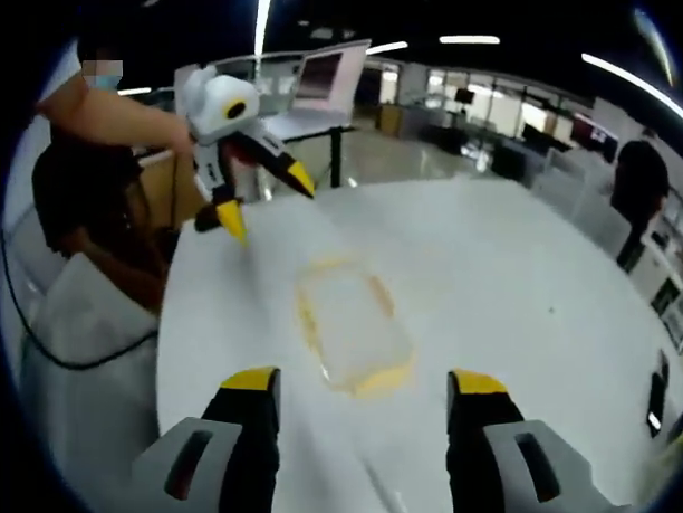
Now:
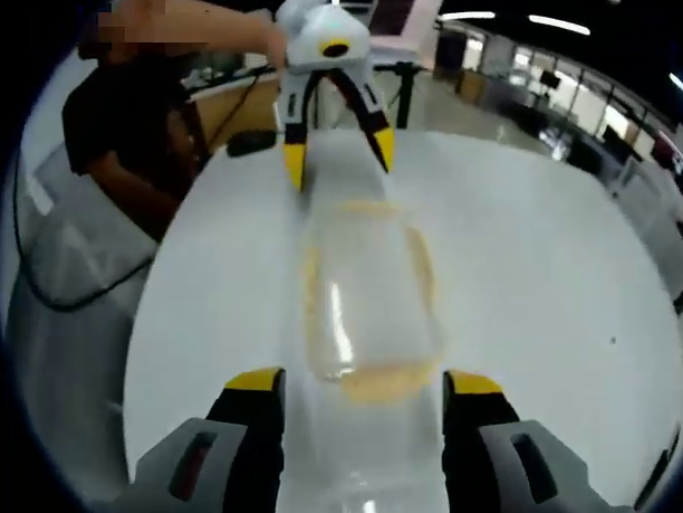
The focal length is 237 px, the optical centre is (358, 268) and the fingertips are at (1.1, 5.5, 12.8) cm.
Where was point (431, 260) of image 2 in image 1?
[389, 293]
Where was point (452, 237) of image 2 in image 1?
[399, 272]
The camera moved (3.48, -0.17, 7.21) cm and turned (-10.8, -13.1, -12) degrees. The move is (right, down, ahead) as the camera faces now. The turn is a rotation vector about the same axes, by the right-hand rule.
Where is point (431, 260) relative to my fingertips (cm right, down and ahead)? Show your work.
In image 1: (389, 293)
Lens distortion: too large to triangulate
Depth ≈ 22.6 cm
Right of the camera = (x − centre x) × depth / focal length = (431 − 358) × 22.6 / 237 = 7.0 cm
Down from the camera = (y − centre y) × depth / focal length = (260 − 268) × 22.6 / 237 = -0.8 cm
Offset = (right, down, depth) − fingertips = (7.0, -0.8, 22.6) − (1.1, 5.5, 12.8) = (5.9, -6.3, 9.8) cm
Between the fingers? no
